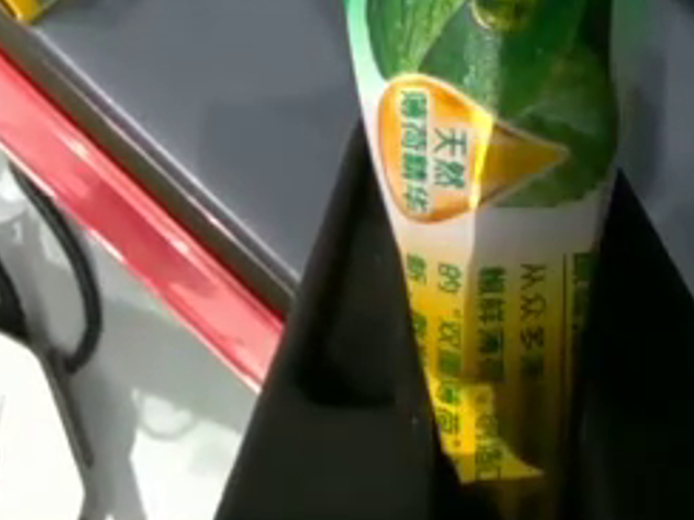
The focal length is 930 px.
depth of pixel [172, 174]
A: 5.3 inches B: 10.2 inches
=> B
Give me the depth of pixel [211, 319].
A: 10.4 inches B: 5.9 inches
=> A
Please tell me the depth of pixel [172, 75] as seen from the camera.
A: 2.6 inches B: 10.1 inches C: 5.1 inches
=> B
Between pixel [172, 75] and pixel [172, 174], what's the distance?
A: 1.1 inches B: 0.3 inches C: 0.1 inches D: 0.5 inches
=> A
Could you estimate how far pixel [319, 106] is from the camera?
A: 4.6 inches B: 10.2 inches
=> B
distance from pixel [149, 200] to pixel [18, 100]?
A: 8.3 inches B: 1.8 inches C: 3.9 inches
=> B
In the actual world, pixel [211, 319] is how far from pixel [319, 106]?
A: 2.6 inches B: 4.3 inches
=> A
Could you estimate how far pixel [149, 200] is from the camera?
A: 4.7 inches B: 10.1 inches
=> B
